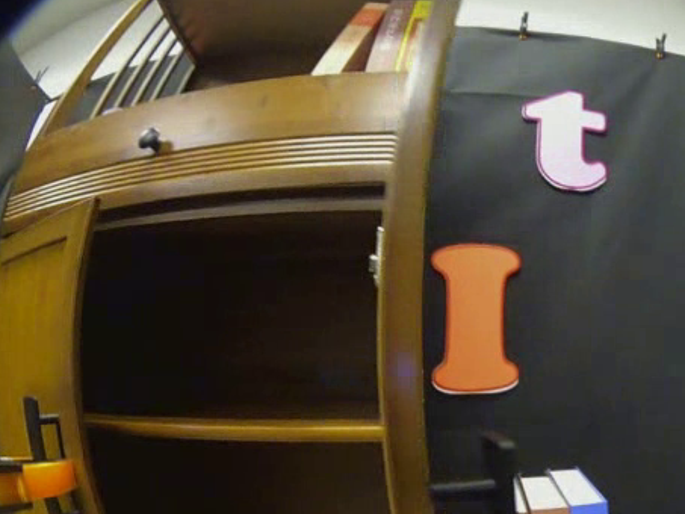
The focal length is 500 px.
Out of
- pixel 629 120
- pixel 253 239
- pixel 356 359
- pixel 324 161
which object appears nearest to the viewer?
pixel 324 161

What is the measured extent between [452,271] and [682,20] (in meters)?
2.09

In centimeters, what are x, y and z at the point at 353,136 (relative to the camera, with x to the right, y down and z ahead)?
(0.1, -13.5, 48.7)

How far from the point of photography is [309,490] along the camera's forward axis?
84.3 centimetres

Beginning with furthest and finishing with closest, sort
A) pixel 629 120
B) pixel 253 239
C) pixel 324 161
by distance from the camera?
pixel 629 120 → pixel 253 239 → pixel 324 161

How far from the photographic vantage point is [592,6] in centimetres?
186.3

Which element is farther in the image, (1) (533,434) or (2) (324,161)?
(1) (533,434)

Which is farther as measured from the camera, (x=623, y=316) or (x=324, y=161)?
(x=623, y=316)

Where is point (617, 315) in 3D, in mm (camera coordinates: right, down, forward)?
(574, 132, 891)

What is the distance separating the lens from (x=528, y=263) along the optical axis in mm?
974

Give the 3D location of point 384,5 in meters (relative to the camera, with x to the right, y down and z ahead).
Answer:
(0.005, -0.497, 0.766)

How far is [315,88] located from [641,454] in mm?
972

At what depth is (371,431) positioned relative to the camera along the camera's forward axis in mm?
405

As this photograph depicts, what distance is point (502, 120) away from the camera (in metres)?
1.09

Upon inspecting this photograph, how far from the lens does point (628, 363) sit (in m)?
0.85

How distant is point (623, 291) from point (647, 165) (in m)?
0.37

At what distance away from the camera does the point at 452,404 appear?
3.069 feet

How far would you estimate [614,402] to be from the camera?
83.7cm

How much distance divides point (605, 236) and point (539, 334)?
29.5 centimetres

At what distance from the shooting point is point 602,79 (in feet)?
3.59

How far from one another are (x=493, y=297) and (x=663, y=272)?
39.0 cm

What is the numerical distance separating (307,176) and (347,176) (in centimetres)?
4.0

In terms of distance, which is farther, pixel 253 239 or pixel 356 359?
pixel 356 359
